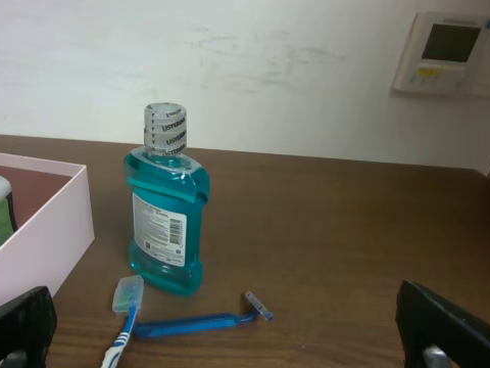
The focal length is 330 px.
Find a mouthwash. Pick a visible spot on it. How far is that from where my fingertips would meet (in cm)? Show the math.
Where the fingertips would meet: at (212, 304), depth ≈ 9.5 cm
Mouthwash: at (167, 179), depth ≈ 25.4 cm
Forward = object depth - fingertip depth = 25.4 - 9.5 = 15.9 cm
Right of the fingertips ≈ -3.5 cm
Down from the fingertips ≈ -3.7 cm
Straight-line distance = √(forward² + right² + down²) = √(15.9² + (-3.5)² + (-3.7)²) = 16.7 cm
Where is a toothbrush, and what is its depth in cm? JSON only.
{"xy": [129, 292], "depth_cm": 30.1}
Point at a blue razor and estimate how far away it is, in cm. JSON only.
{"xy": [147, 330], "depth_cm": 26.9}
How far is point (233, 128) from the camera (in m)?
0.615
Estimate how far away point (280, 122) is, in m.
0.610
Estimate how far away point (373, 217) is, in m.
0.474
